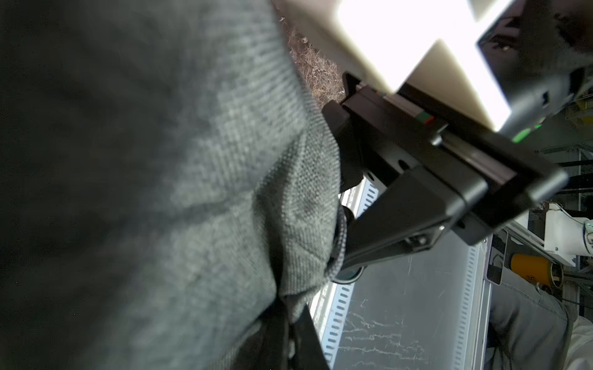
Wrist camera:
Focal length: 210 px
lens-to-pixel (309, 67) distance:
423 millimeters.
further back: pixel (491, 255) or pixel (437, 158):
Pixel (491, 255).
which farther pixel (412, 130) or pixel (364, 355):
Pixel (364, 355).
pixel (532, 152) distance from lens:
69 millimeters.
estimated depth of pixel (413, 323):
464 millimeters.
